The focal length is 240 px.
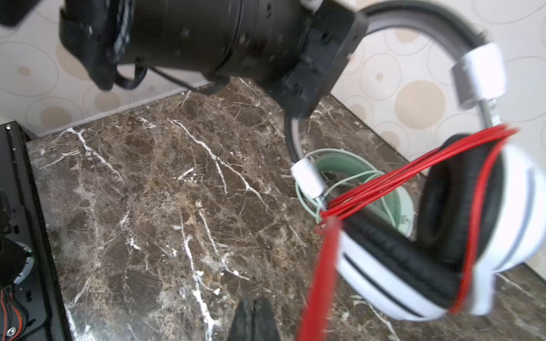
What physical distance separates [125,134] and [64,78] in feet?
0.538

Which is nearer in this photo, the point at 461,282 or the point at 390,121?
the point at 461,282

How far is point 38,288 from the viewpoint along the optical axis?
1.026 feet

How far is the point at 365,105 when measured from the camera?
0.679 meters

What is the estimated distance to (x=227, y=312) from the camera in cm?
35.5

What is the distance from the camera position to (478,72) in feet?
0.588

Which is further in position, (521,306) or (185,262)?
(521,306)

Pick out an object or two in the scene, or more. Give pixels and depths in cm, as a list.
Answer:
- white-and-black over-ear headphones (519, 223): 15.4 cm

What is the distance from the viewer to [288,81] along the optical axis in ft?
0.530

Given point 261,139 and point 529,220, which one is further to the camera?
point 261,139

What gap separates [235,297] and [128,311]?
6.10 inches

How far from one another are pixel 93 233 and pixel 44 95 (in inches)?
12.67

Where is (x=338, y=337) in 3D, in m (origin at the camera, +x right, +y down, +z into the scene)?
(0.097, 0.235, 0.367)

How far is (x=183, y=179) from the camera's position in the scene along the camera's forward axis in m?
0.466

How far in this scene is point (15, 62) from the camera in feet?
1.349

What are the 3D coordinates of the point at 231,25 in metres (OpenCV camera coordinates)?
(-0.019, -0.062, 0.110)

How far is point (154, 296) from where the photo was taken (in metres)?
0.346

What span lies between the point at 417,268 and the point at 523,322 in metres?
0.461
